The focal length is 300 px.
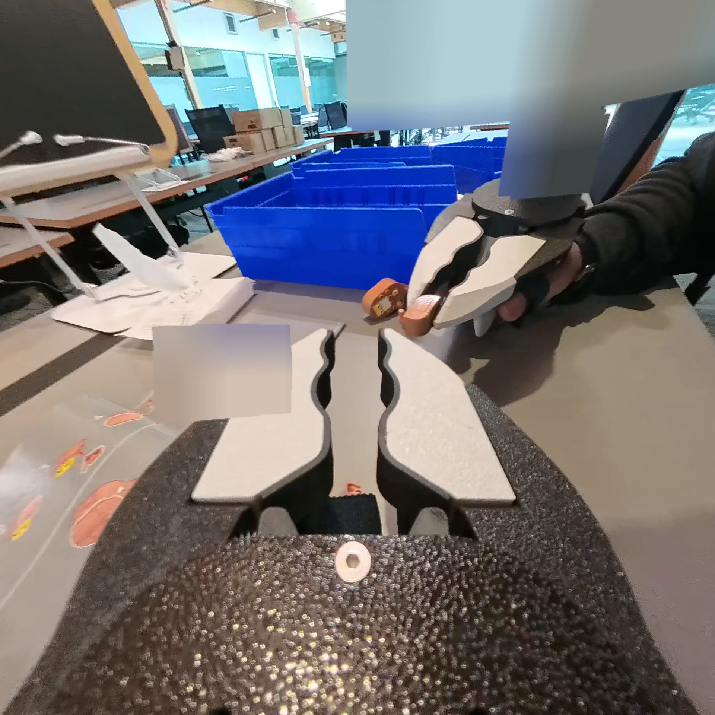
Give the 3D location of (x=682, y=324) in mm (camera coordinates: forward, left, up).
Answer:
(280, -303, 30)

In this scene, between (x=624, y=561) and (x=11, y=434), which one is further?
(x=11, y=434)

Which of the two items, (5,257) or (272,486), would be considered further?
(5,257)

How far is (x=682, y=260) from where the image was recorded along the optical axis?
1.005ft

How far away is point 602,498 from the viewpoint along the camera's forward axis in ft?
0.572

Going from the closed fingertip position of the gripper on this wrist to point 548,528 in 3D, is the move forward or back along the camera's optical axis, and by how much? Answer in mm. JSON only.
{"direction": "back", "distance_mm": 86}

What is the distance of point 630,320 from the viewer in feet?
0.961

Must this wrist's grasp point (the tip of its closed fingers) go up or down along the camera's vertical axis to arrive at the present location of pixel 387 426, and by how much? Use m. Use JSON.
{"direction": "down", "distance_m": 0.029}

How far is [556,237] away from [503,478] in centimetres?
19.5

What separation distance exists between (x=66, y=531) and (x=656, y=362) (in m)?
0.424

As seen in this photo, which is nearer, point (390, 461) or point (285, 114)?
point (390, 461)

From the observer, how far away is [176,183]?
1640 mm

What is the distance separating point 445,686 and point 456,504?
0.093 feet

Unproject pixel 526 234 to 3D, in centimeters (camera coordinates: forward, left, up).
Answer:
(20.9, -11.8, 8.6)

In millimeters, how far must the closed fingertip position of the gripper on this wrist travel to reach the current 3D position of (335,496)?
110

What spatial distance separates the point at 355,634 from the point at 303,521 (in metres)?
0.136

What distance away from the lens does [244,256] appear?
42.2 cm

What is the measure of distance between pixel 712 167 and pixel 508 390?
278 millimetres

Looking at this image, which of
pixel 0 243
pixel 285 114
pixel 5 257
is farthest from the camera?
pixel 285 114

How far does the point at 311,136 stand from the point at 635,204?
569.1 cm

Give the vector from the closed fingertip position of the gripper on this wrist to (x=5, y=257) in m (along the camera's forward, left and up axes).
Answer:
(0.965, 1.302, 0.360)

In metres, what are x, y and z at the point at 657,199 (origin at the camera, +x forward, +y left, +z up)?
(0.283, -0.283, 0.149)

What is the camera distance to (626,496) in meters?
0.174

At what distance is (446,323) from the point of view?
0.188 meters

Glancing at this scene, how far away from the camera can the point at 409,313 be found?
0.185 meters

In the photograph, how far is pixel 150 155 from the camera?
439mm

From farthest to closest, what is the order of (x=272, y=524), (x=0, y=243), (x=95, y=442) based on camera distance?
(x=0, y=243)
(x=95, y=442)
(x=272, y=524)
